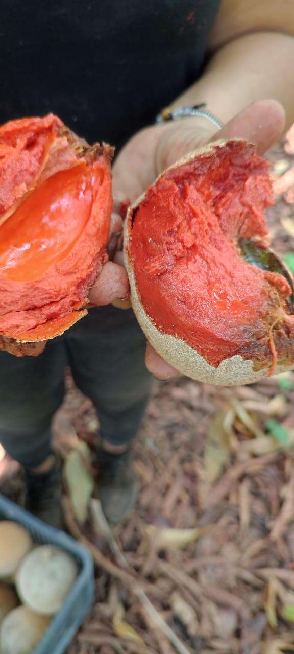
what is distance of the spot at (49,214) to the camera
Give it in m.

Approximately 0.947 m.

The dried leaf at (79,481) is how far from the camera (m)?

Approximately 1.527 m.

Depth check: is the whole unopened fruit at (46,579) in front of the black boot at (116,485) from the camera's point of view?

Yes.

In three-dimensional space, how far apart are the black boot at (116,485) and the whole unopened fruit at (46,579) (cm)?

Approximately 31.5 cm.

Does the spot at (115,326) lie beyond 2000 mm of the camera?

No.

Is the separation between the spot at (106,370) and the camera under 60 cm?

No.

